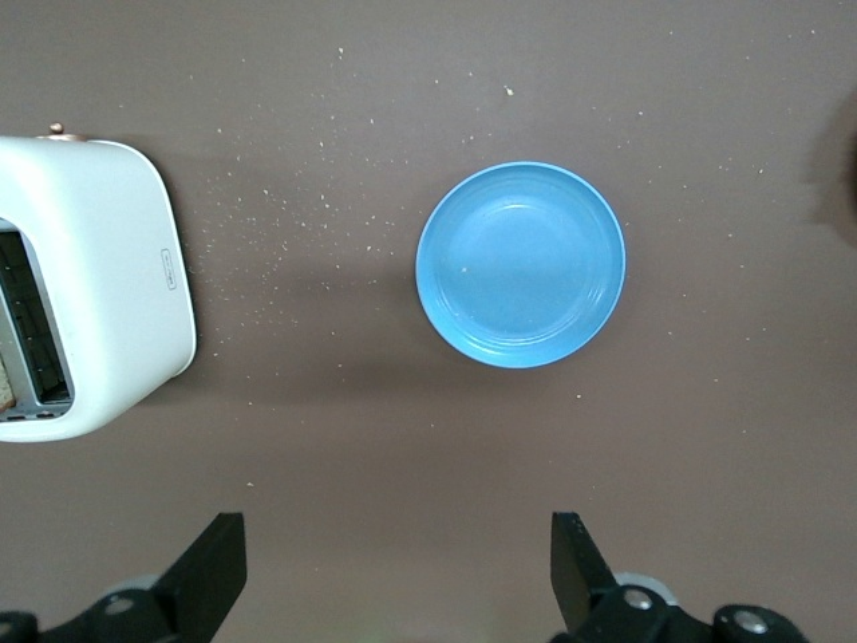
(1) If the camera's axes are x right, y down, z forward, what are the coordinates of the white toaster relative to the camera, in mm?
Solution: (-246, -9, 376)
